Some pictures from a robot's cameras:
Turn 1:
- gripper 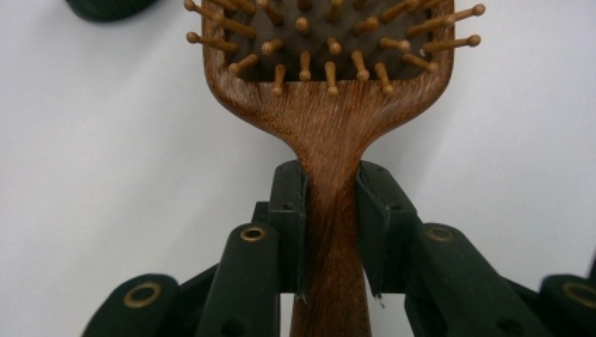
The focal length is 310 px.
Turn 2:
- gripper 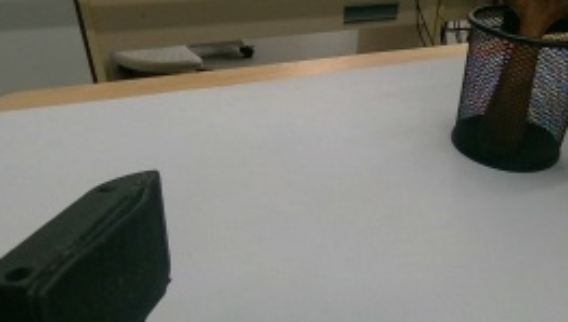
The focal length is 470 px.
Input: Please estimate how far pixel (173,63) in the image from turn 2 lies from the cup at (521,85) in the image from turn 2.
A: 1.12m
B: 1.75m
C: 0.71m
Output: B
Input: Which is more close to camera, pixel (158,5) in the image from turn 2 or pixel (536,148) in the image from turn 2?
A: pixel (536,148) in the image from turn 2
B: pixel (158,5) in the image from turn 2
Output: A
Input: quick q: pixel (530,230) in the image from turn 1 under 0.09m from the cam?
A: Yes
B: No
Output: B
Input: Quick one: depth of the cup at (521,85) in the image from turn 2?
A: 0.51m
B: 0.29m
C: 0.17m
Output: B
